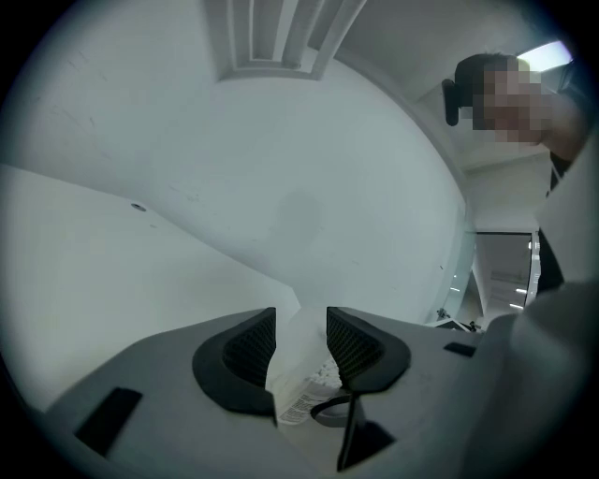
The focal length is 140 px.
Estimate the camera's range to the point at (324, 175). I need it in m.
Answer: About 0.693 m.
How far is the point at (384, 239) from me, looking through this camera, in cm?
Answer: About 80.1 cm.
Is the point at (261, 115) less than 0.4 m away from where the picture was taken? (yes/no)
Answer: No.
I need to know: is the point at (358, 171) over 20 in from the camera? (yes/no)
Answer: Yes.
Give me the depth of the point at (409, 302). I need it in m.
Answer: About 0.905 m.
